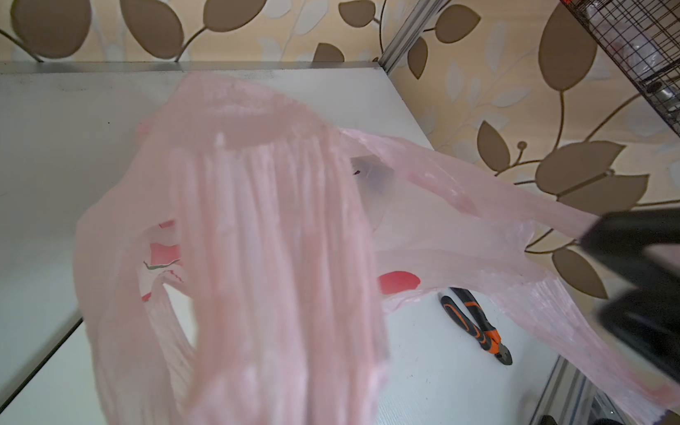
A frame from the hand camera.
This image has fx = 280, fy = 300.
The depth at the point at (514,355) is 51 centimetres.
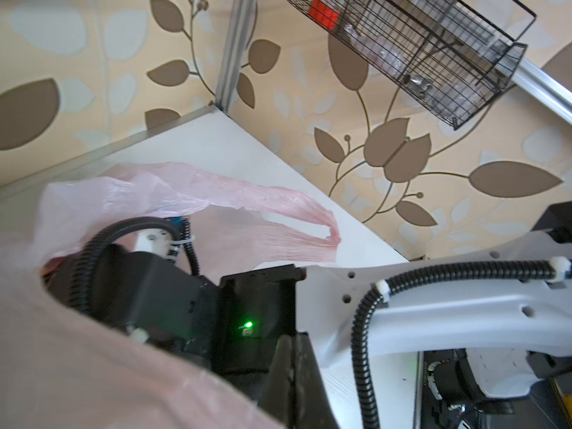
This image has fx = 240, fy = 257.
The depth at the point at (163,88) is 52 centimetres.
